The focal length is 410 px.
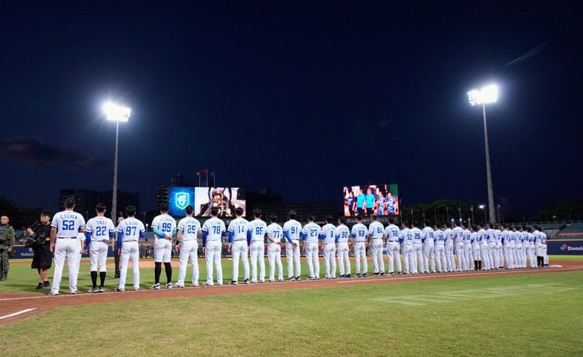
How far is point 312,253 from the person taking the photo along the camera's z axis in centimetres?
1374

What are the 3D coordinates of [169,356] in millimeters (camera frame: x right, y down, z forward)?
(-1280, 1860, 4309)

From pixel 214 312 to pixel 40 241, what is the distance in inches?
277

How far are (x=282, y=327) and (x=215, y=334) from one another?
0.97 metres

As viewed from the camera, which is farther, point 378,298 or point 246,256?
point 246,256

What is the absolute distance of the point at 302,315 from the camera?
21.8ft

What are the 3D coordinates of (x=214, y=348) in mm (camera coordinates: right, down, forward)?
(-865, 1906, 4625)

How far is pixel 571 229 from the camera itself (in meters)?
46.3

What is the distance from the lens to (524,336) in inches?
203

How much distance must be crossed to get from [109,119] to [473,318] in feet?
76.9

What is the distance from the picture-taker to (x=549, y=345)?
4.71 m

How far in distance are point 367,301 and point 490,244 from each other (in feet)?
40.9

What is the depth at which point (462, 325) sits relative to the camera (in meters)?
5.80

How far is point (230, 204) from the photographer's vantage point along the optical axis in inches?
2114

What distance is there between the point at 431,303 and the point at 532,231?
17.0 meters

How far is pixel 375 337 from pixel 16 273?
1731 cm

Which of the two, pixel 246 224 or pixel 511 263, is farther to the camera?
pixel 511 263

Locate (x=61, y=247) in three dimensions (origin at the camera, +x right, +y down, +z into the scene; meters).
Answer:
(-5.35, 1.61, 9.60)

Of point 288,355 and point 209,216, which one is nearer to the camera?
point 288,355

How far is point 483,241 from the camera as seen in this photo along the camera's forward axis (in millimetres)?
17938

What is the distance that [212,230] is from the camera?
11.6 m

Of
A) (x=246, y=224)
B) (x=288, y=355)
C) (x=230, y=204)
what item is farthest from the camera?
(x=230, y=204)

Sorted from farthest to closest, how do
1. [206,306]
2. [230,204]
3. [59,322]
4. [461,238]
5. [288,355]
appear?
1. [230,204]
2. [461,238]
3. [206,306]
4. [59,322]
5. [288,355]
